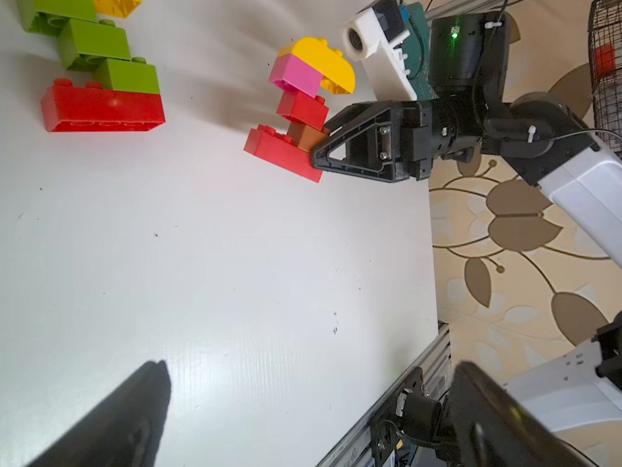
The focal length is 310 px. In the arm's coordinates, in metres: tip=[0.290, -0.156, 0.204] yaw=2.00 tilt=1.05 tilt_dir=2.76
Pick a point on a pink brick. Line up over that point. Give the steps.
Pink brick: at (294, 75)
Spot straight below the gripper: (92, 313)
Gap right in the image ≈ 0.096 m
Gap up in the image ≈ 0.174 m
Image right, in the arm's axes = (cos(yaw), sin(yaw)) = (cos(2.00), sin(2.00)) = (-0.416, 0.909)
Image up, in the arm's axes = (-sin(yaw), cos(yaw)) = (-0.909, -0.416)
Move = gap right × image right + gap up × image up = 0.096 × (-0.416, 0.909) + 0.174 × (-0.909, -0.416) = (-0.198, 0.015) m
Goal = tip + move = (0.290, -0.156) + (-0.198, 0.015) = (0.092, -0.141) m
Length of the move = √((-0.198)² + 0.015²) = 0.199 m
Lined up to begin with (within 0.02 m)? 0.199 ≥ 0.02, so no
